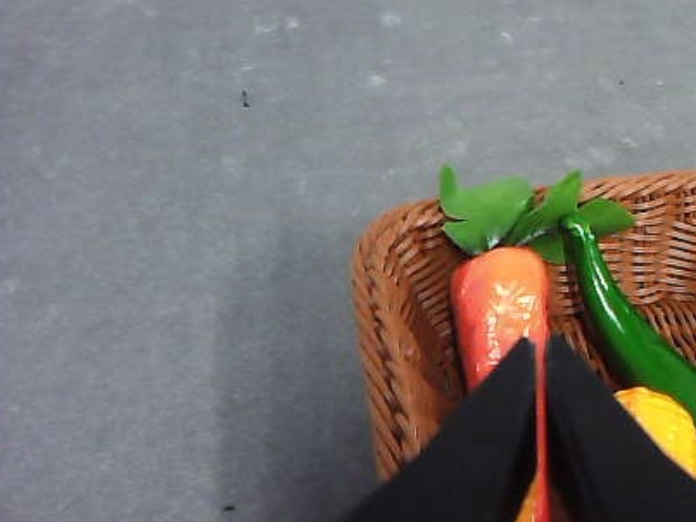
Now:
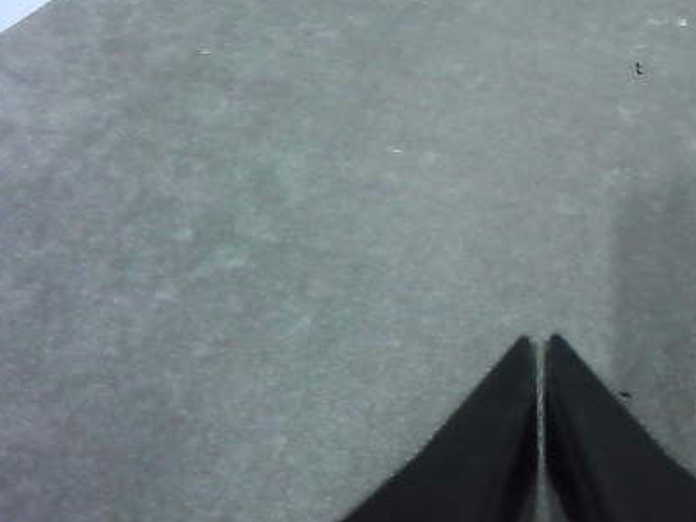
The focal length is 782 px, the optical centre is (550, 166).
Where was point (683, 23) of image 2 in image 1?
[293, 24]
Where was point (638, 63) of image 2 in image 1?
[244, 91]
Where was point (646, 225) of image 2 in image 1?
[252, 302]
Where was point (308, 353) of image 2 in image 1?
out of view
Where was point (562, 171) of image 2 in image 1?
[161, 261]
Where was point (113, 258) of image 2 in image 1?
out of view
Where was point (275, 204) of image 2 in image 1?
out of view
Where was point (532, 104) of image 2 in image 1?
[125, 180]
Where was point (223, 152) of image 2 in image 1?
out of view
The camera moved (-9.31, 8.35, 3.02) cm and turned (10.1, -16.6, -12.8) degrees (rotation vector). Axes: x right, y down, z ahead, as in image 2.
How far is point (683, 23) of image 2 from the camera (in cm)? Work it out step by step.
In image 1: (293, 24)
Lens distortion: small
Corrected for the turn = (293, 24) rotated by (-10.1, 16.6, 12.8) degrees = (550, 141)
Parallax in x = 550 − 683 = -133 px
Pixels from centre = 550 − 550 = 0 px
Depth = (focal length × move right − pixels from centre × move ahead) / parallax = (782 × (-9.31) − 0 × 3.02) / (-133) = (-7280.42 − 0) / (-133) = -7280.42 / (-133) = 54.7 cm
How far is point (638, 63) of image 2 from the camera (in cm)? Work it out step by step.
In image 1: (244, 91)
Lens distortion: small
Corrected for the turn = (244, 91) rotated by (-10.1, 16.6, 12.8) degrees = (492, 192)
Parallax in x = 492 − 638 = -146 px
Pixels from centre = 492 − 550 = -58 px
Depth = (focal length × move right − pixels from centre × move ahead) / parallax = (782 × (-9.31) − (-58) × 3.02) / (-146) = (-7280.42 − (-175.16)) / (-146) = -7105.26 / (-146) = 48.7 cm
